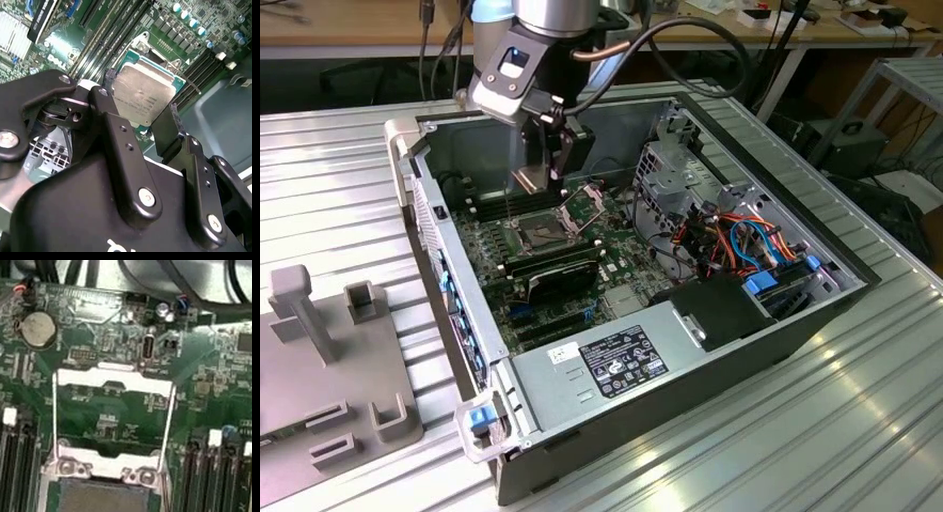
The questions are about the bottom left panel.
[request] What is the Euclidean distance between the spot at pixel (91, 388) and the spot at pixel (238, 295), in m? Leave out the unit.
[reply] 0.104
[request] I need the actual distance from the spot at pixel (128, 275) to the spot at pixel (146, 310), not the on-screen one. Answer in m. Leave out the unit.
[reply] 0.050
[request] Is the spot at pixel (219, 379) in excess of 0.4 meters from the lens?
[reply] no
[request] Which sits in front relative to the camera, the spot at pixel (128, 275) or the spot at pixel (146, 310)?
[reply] spot at pixel (128, 275)
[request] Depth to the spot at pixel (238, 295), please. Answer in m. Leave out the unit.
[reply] 0.314
